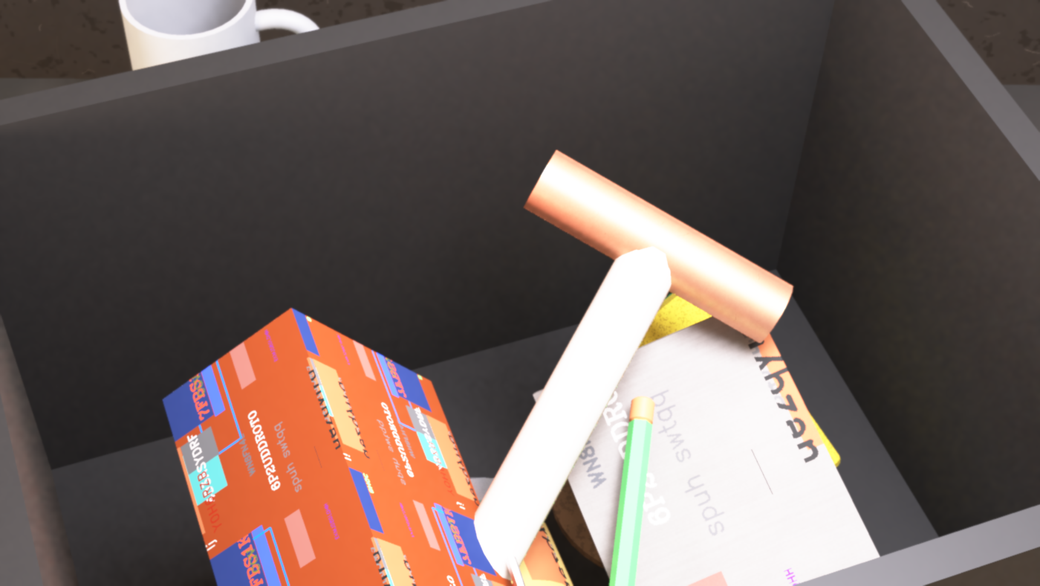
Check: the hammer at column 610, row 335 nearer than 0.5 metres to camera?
no

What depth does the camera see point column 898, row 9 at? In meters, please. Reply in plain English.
Estimated at 0.698 metres.

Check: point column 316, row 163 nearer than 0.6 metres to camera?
no

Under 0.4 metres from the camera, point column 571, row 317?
no

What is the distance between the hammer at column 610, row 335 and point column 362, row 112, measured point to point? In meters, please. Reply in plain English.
Around 0.136 metres, point to point.

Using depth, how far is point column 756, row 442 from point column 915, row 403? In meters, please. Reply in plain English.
Around 0.120 metres, point to point.

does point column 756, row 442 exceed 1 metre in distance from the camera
no

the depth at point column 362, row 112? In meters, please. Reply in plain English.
It's about 0.697 metres away.

